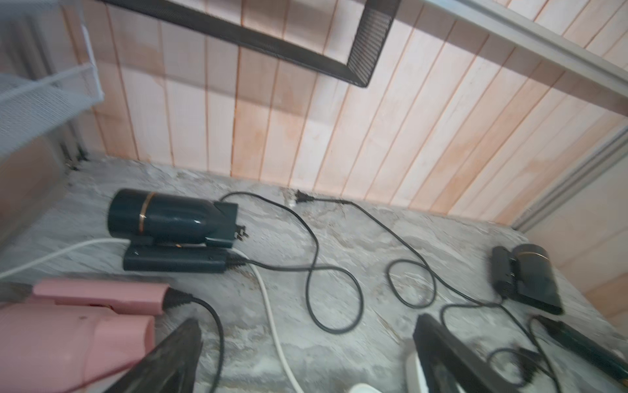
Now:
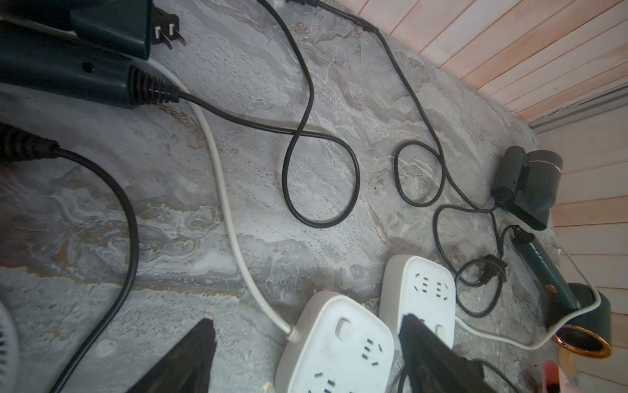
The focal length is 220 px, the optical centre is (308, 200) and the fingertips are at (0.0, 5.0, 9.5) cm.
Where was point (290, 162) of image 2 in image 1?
[309, 289]
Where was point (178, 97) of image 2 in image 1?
[245, 263]
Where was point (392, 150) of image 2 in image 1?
[383, 269]
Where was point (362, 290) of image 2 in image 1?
[388, 390]
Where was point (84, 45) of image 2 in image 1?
[208, 248]
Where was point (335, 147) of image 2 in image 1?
[339, 274]
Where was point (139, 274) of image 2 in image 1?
[221, 375]
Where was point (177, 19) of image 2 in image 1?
[244, 227]
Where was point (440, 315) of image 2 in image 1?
out of view
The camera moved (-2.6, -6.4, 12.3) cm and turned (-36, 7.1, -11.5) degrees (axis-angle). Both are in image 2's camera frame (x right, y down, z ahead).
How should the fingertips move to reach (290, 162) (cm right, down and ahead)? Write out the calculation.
Same point in image 1: (309, 289)
Lens distortion: small, but non-square pixels can throw off triangulation
Estimated depth ≈ 22.5 cm
Right of the camera ≈ -1.9 cm
Down from the camera ≈ -3.7 cm
Offset = (right, down, depth) - fingertips = (-1.9, -3.7, 22.5) - (0.0, 5.0, 9.5) = (-1.9, -8.7, 13.0) cm
Between the fingers? no
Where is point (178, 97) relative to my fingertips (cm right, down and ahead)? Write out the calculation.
Same point in image 1: (245, 263)
Lens distortion: small
Without the rotation = (245, 263) rotated by (36, -7.1, 11.5) degrees = (213, 101)
Disparity in x = 213 - 178 = 35 px
Pixels from centre = 213 - 308 = -95 px
Depth = (focal length * move right - pixels from centre * move ahead) / disparity = (220 * (-2.6) - (-95) * 12.3) / 35 = (-572 - (-1168.5)) / 35 = 596.5 / 35 = 17.0 cm
Right of the camera ≈ -10.0 cm
Down from the camera ≈ -7.5 cm
Offset = (right, down, depth) - fingertips = (-10.0, -7.5, 17.0) - (0.0, 5.0, 9.5) = (-10.0, -12.5, 7.5) cm
Between the fingers? no
